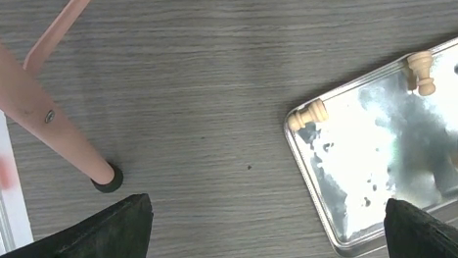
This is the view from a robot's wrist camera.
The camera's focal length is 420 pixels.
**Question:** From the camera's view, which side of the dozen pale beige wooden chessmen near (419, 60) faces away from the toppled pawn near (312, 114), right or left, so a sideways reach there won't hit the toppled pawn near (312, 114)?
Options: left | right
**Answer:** right

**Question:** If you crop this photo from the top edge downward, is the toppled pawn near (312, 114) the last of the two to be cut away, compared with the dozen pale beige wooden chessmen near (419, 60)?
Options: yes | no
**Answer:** yes

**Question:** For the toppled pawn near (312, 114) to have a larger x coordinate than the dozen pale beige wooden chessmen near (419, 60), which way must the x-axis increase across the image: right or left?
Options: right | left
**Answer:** left

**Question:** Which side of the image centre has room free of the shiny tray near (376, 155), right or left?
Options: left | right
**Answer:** left

